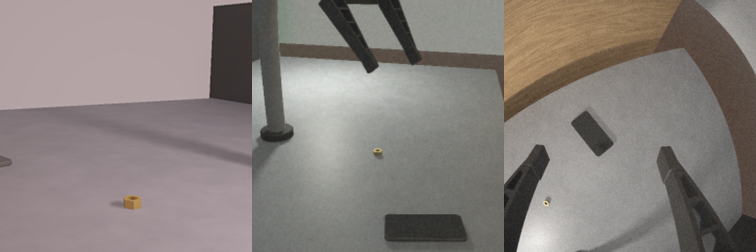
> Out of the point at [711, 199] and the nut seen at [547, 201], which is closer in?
nut seen at [547, 201]
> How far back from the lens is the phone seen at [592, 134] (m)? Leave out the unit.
0.378
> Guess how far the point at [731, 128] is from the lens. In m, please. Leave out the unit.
1.405
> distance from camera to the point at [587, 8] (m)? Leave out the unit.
0.270
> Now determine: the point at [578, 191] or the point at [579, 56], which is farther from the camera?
point at [579, 56]
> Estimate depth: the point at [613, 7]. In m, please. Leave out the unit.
0.312
